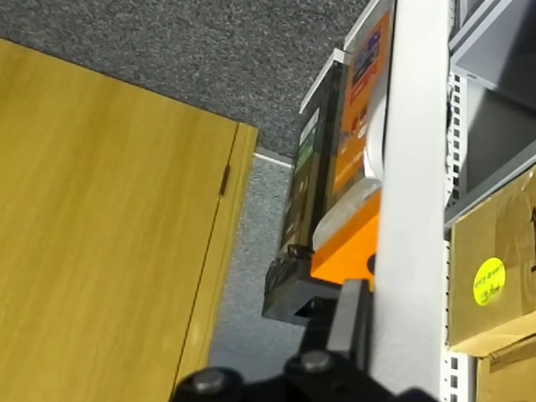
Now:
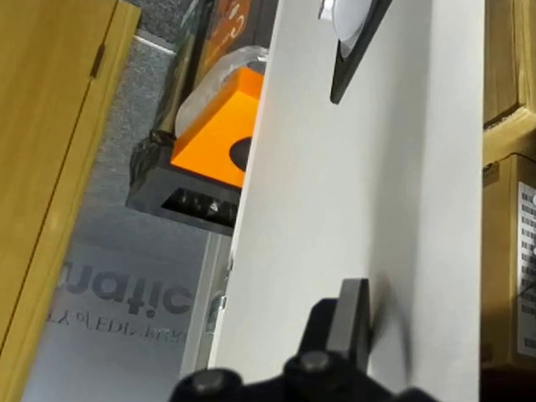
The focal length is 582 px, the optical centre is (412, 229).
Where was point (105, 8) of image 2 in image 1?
[228, 133]
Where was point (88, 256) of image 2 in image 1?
[223, 363]
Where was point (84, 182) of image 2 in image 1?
[219, 293]
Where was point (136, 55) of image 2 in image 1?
[255, 170]
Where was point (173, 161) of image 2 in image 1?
[313, 273]
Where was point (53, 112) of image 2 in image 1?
[189, 231]
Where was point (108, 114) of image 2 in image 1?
[236, 227]
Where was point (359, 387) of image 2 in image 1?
on the gripper
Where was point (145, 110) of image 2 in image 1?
[266, 220]
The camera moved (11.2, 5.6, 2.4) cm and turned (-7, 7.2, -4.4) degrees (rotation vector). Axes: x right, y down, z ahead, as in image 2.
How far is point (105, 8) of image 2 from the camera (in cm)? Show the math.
In image 1: (228, 133)
Lens distortion: small
Corrected for the turn = (228, 133) rotated by (7, -7.2, 4.4) degrees = (148, 33)
Disparity in x = 148 - 105 = 43 px
Pixels from centre = 148 - 412 = -264 px
Depth = (focal length * move right - pixels from centre * move ahead) / disparity = (582 * 11.2 - (-264) * 2.4) / 43 = (6518.4 - (-633.6)) / 43 = 7152 / 43 = 166.3 cm
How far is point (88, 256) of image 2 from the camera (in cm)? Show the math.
In image 1: (223, 363)
Lens distortion: small
Corrected for the turn = (223, 363) rotated by (7, -7.2, 4.4) degrees = (135, 277)
Disparity in x = 135 - 88 = 47 px
Pixels from centre = 135 - 412 = -277 px
Depth = (focal length * move right - pixels from centre * move ahead) / disparity = (582 * 11.2 - (-277) * 2.4) / 47 = (6518.4 - (-664.8)) / 47 = 7183.2 / 47 = 152.8 cm
